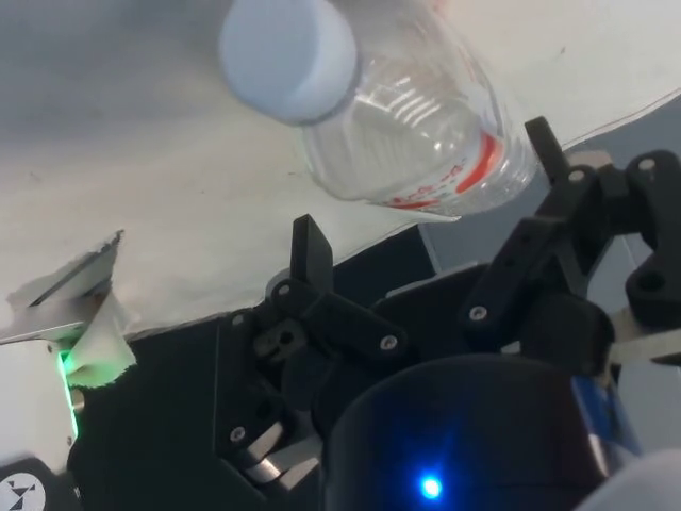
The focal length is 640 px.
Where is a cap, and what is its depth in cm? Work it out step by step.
Position in the image: (287, 50)
Edges: (221, 62), (356, 62)
Size in pixels = 356 − 221 = 135 px
Actual size ≈ 3.3 cm
Distance from the camera = focal length × actual size / size in pixels = 640 × 3.3 / 135 = 15.6 cm
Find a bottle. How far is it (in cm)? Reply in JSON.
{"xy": [408, 128], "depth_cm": 18.9}
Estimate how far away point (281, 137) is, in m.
0.315
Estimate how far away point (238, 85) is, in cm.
16.1
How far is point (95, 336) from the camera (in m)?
0.517
